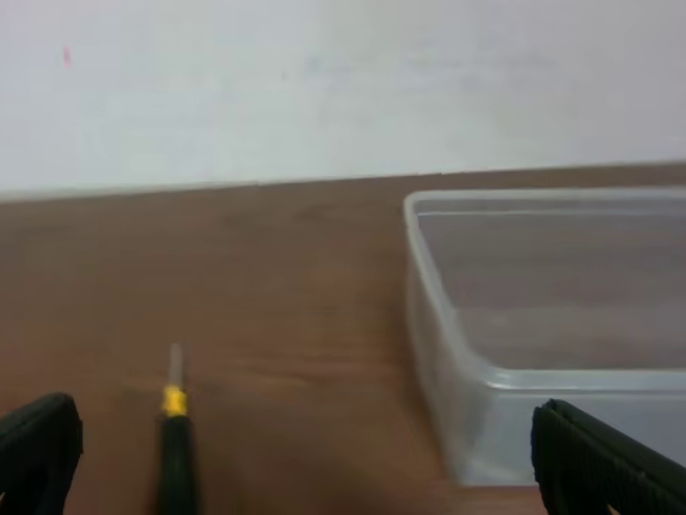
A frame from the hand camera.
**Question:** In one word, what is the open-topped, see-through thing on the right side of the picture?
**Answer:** Container

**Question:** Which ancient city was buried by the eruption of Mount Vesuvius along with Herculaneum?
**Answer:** Pompeii was buried along with Herculaneum in AD 79.

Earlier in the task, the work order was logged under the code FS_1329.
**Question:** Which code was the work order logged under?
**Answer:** FS_1329

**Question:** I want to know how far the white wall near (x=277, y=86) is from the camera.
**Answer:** 53.1 cm

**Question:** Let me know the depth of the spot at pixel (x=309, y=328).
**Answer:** 37.0 cm

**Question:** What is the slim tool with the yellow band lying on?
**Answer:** It is lying on a brown surface that looks like a tabletop.

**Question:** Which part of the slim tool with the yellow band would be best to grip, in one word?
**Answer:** Handle

